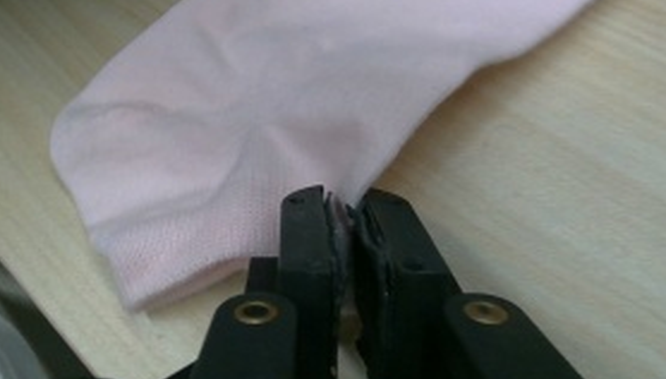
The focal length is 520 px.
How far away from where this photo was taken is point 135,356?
11.3cm

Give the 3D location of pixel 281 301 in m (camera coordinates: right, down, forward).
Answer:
(-0.007, 0.015, 0.072)

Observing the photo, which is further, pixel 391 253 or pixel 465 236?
pixel 465 236

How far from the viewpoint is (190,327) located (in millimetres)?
114

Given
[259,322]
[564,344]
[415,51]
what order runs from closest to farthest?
[259,322], [564,344], [415,51]

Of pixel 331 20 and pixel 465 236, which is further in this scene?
pixel 331 20

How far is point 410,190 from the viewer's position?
11.6 cm

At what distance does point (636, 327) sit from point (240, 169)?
0.272 feet

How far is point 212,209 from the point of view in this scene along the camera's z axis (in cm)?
9.7

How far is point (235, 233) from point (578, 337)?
0.070m

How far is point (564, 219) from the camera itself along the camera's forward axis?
11.4 centimetres

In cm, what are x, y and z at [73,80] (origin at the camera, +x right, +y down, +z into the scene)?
(-7.5, -3.1, 14.5)

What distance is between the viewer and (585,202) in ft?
0.375

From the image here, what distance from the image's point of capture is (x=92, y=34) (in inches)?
5.95

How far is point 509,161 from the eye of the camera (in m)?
0.120

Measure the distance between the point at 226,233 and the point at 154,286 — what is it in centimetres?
3.1

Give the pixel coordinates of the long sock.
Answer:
(329, 65)

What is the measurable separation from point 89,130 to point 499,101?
0.341ft
